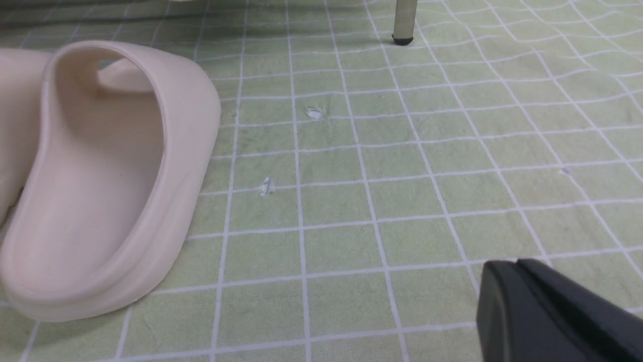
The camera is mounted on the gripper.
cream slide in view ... true
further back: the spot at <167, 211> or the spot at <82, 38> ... the spot at <82, 38>
